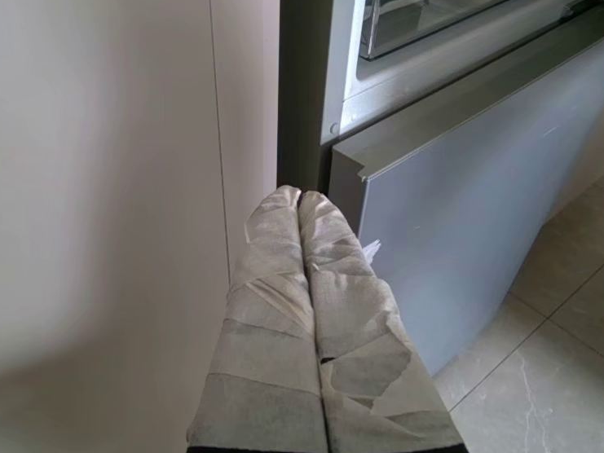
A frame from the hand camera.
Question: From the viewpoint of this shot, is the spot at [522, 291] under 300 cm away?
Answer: Yes

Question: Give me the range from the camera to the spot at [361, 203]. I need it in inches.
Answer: Around 21.0 in

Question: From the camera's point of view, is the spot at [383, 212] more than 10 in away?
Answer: Yes

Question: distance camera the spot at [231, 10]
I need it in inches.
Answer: Around 15.8 in

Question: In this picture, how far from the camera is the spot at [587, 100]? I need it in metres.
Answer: Around 0.862 m

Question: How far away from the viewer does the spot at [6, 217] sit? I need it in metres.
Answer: Around 0.358 m

